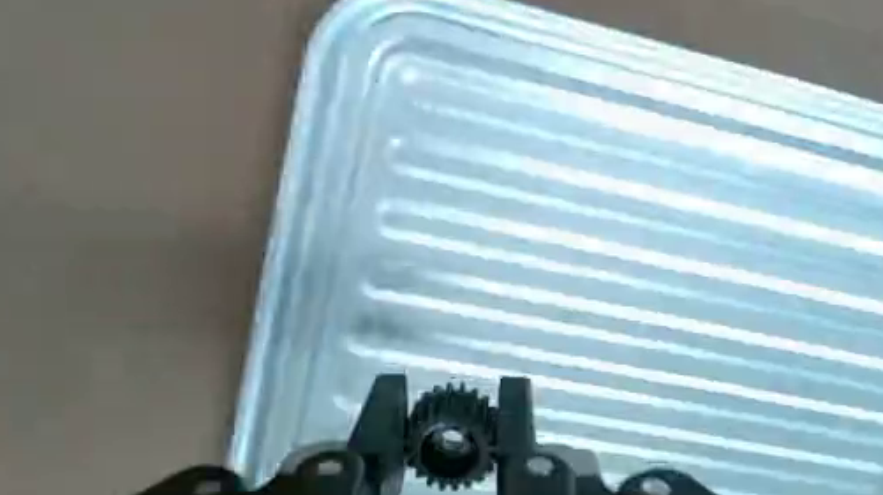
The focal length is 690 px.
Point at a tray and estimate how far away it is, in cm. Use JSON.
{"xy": [760, 282], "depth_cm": 22.2}
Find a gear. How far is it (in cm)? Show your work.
Location: (450, 427)
Endpoints: (451, 384), (451, 487)
Span in pixels = 487 − 384 = 103 px
Actual span ≈ 2.2 cm
Distance = focal length × actual span / span in pixels = 690 × 2.2 / 103 = 14.7 cm
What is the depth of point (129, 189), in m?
0.197
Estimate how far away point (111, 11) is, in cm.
18.5
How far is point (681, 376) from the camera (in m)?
0.228
